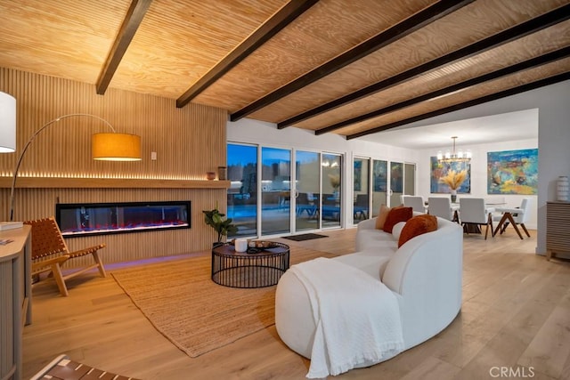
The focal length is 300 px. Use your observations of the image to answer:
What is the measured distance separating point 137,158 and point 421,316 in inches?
142

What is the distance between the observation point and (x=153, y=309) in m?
2.79

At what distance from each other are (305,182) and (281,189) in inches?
29.3

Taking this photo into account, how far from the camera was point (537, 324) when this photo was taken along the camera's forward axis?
2.49 m

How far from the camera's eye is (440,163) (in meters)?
9.97

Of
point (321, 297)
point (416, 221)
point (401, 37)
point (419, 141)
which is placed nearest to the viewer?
point (321, 297)

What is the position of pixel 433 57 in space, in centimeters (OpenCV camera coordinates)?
(191, -171, 393)

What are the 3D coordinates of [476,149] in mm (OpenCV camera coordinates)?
(5757, -1202, 9141)

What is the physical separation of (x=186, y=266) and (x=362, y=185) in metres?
5.94

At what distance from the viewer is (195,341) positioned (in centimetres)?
223

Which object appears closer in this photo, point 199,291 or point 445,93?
point 199,291

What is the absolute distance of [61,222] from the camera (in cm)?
419

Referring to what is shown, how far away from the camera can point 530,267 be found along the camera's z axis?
4.23 m

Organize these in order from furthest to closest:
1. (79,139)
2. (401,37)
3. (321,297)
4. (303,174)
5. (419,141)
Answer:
(419,141)
(303,174)
(79,139)
(401,37)
(321,297)

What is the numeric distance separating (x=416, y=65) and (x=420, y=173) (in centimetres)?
715

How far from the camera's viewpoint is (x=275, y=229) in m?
6.92

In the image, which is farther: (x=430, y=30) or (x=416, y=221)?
(x=430, y=30)

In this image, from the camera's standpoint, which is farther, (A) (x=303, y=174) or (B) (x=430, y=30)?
(A) (x=303, y=174)

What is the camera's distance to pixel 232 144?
20.3 feet

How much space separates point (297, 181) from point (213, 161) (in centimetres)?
234

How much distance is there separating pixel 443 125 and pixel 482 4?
4.07 metres

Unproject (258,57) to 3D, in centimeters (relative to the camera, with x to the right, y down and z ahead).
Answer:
(-32, -163, 374)

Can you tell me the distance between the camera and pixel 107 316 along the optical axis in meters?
2.67
